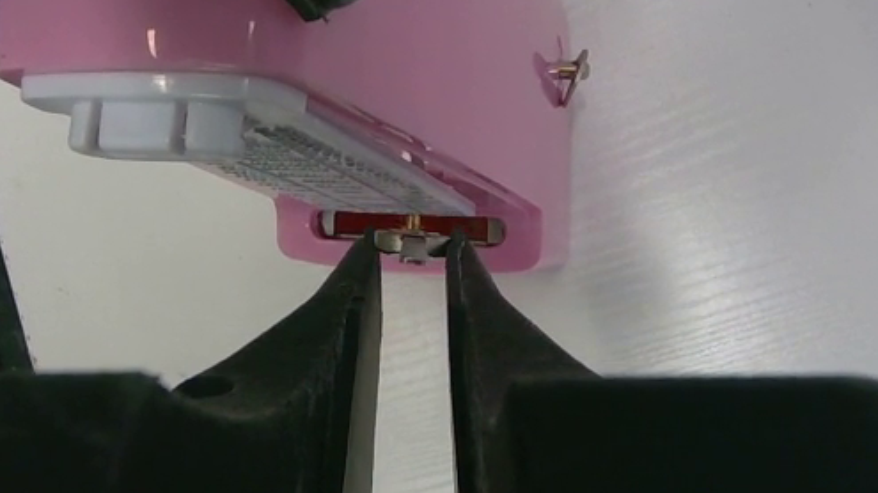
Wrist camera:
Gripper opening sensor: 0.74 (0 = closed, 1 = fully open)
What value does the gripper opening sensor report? The gripper opening sensor reports 0.74.
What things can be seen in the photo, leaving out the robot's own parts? There is a shiny pink casing, a pale grey plastic part with printed text, and some small metal pieces, on a whitish surface.
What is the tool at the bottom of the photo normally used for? It is normally used for grasping and holding objects.
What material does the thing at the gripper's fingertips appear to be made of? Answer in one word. Metal
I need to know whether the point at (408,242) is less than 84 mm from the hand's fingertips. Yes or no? Yes.
